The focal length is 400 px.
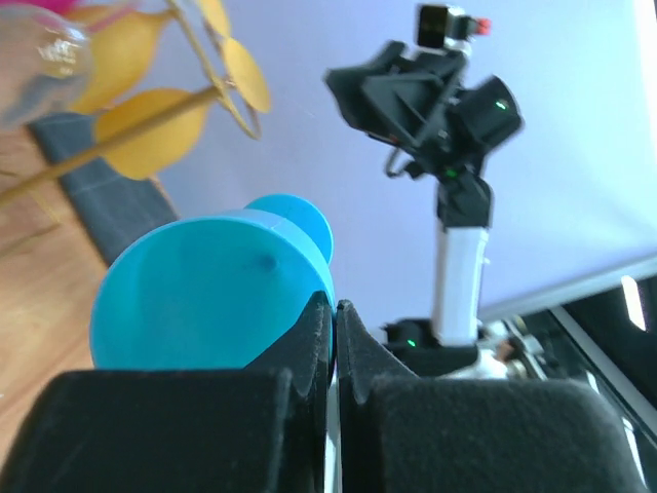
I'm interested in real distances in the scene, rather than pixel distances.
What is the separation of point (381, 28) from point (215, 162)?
414 millimetres

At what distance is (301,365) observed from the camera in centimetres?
8.1

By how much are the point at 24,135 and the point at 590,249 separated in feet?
3.416

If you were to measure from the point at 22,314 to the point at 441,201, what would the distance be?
0.504 meters

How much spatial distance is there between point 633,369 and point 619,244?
4.082m

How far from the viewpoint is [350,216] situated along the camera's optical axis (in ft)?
2.821

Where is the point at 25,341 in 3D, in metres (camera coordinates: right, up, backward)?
(-0.342, -0.101, -0.437)

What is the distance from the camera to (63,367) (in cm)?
46.8

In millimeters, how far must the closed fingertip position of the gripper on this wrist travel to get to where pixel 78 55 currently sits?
275

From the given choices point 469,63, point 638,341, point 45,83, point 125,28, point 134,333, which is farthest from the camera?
point 638,341

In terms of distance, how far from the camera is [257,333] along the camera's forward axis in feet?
0.526

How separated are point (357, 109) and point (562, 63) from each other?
555mm

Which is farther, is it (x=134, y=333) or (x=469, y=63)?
(x=469, y=63)

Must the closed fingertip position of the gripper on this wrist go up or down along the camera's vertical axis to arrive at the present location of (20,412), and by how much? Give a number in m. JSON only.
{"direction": "down", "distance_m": 0.148}

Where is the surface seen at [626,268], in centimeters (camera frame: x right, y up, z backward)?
(63.6, -4.0, -86.3)

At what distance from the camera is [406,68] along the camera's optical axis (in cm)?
41.4

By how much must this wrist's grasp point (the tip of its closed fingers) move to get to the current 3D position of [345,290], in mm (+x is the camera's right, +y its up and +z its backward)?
(25, -73, -776)

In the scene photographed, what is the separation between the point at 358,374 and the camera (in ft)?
0.247

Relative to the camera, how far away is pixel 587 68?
0.731 m

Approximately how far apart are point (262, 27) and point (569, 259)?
0.791 metres

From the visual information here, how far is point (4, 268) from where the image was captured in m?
0.446

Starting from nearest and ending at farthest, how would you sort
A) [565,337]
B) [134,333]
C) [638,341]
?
1. [134,333]
2. [638,341]
3. [565,337]

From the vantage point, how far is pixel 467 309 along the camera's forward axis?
546mm

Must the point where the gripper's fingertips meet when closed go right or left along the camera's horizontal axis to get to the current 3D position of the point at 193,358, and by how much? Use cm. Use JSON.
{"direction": "left", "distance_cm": 5.2}

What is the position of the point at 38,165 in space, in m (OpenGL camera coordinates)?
(-0.404, 0.115, -0.539)

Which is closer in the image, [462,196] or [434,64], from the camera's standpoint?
[434,64]

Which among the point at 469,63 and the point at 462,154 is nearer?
the point at 462,154
